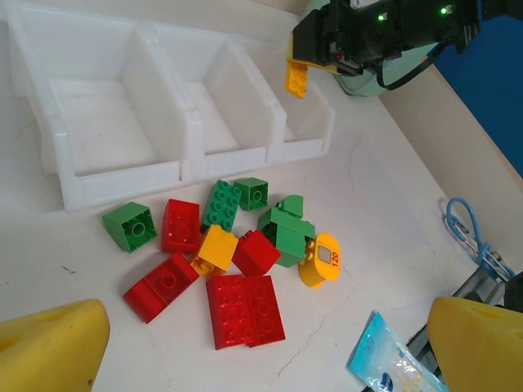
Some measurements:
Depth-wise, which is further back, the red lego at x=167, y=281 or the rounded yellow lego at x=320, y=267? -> the rounded yellow lego
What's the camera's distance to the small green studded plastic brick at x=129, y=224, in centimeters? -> ~28.1 cm
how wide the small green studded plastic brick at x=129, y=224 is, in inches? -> ~1.4 in
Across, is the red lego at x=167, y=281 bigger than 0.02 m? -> yes
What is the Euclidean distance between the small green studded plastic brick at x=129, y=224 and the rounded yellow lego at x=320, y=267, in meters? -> ~0.209 m
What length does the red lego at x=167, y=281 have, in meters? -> ~0.057 m
